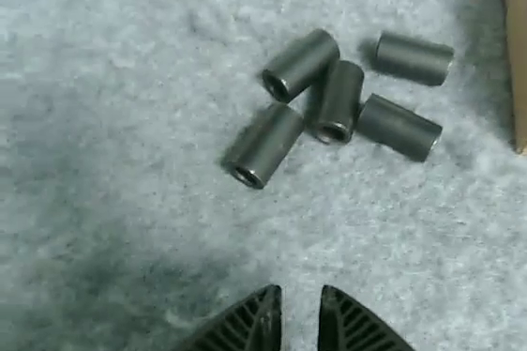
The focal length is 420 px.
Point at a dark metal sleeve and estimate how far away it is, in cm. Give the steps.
Position in the image: (294, 69)
Edges: (269, 92), (331, 36)
Span in pixels = √((331 - 269)² + (92 - 36)²) = 84 px
Physical span ≈ 3.7 cm
Depth = focal length × physical span / span in pixels = 420 × 3.7 / 84 = 18.5 cm
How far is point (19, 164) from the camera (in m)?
0.172
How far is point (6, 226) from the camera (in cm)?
16.2
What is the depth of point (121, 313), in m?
0.153
